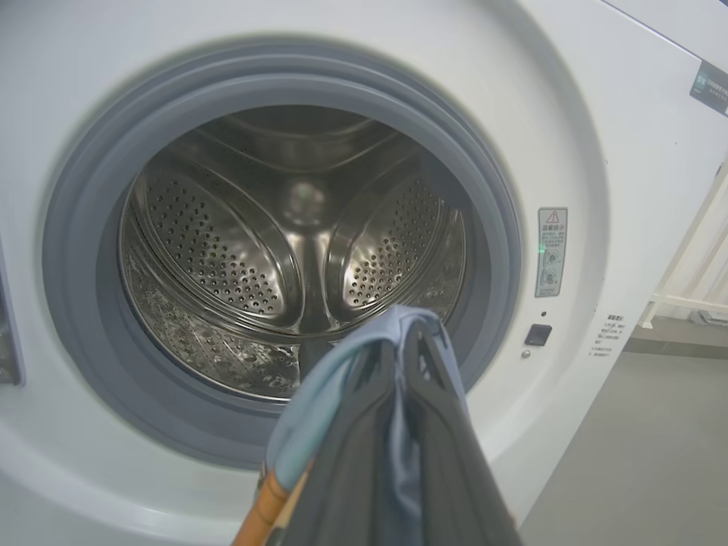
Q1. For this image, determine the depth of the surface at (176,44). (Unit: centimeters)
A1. The depth is 20.8 centimeters.

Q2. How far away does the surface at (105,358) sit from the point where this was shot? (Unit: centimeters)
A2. Estimated at 26.9 centimeters.

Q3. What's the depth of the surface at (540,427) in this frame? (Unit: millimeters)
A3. Approximately 360 millimeters.

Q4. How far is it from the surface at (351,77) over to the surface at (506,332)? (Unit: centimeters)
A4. Estimated: 24.2 centimeters.

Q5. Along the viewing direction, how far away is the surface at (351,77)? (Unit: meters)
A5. I'd estimate 0.227 meters.

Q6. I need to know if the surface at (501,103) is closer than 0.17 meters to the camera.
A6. No

